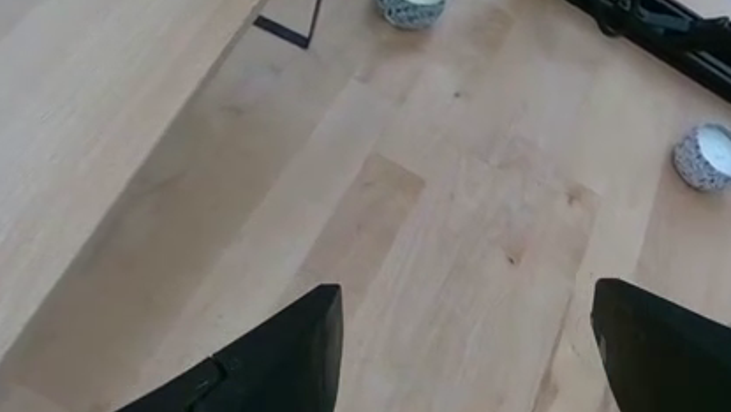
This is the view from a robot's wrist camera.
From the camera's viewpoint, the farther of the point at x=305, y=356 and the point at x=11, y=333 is the point at x=11, y=333.
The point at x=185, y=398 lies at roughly 6.6 centimetres from the camera.
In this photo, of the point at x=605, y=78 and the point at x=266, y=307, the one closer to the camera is the point at x=266, y=307.
